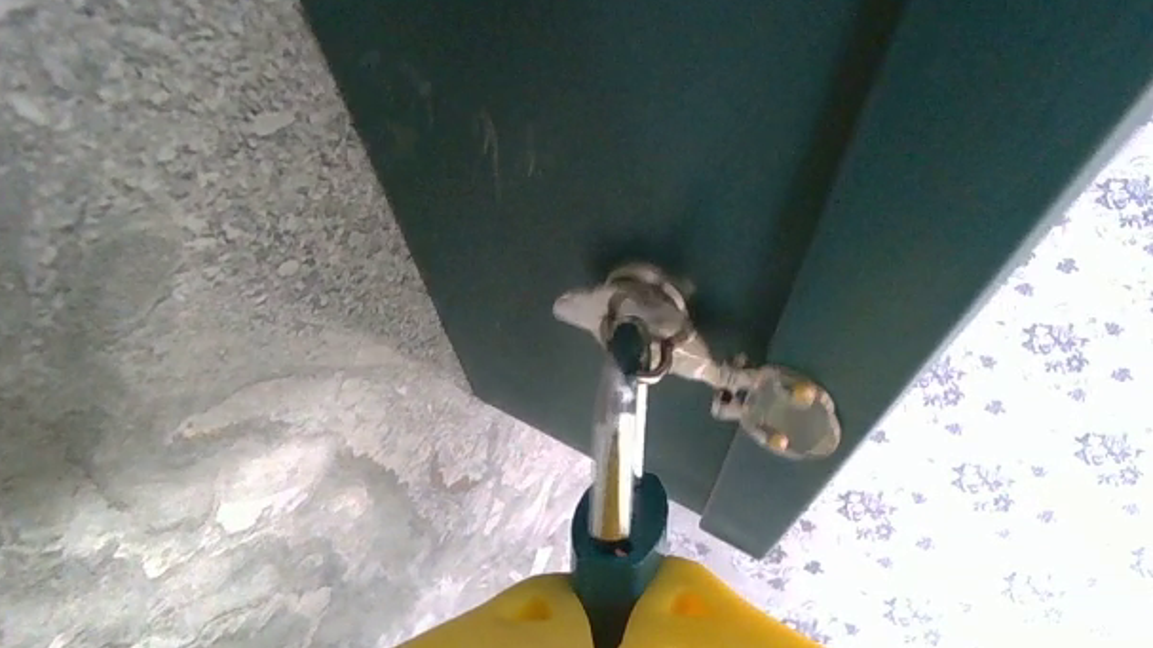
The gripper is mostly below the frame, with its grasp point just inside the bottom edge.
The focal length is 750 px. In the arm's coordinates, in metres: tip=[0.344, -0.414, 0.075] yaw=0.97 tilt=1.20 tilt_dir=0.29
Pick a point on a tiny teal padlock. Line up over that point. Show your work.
Tiny teal padlock: pixel (614, 552)
Going straight down, the gripper lands at: (253, 430)
Offset right in the image ~ 0.005 m
Offset up in the image ~ 0.013 m (measured in the arm's xy plane; from this camera angle, the point appears below the landing spot)
Image right, in the arm's axes = (cos(yaw), sin(yaw)) = (cos(0.97), sin(0.97)) = (0.565, 0.825)
Image up, in the arm's axes = (-sin(yaw), cos(yaw)) = (-0.825, 0.565)
Move = offset right * image right + offset up * image up = 0.005 * (0.565, 0.825) + 0.013 * (-0.825, 0.565) = (-0.008, 0.011) m
New position = tip + move = (0.344, -0.414) + (-0.008, 0.011) = (0.336, -0.403) m
Distance to move = sqrt((-0.008)**2 + 0.011**2) = 0.014 m
Already lined up (within 0.02 m)? 0.014 < 0.02, so yes
